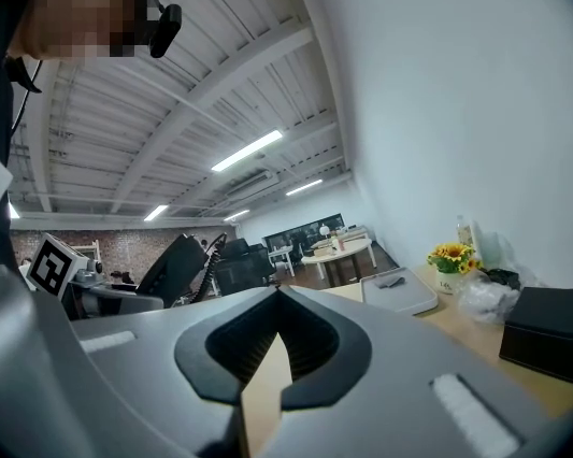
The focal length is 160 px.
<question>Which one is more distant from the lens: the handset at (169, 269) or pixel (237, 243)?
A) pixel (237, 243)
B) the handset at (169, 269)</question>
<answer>A) pixel (237, 243)</answer>
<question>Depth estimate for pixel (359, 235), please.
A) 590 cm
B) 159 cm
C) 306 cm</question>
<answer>C) 306 cm</answer>
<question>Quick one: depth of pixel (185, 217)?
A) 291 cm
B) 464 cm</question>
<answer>B) 464 cm</answer>
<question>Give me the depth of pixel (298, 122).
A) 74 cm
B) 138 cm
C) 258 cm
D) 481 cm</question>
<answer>C) 258 cm</answer>
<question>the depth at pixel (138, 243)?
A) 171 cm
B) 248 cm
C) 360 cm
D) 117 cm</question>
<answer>C) 360 cm</answer>
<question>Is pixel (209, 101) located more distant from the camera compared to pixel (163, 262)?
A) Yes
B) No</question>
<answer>A) Yes</answer>
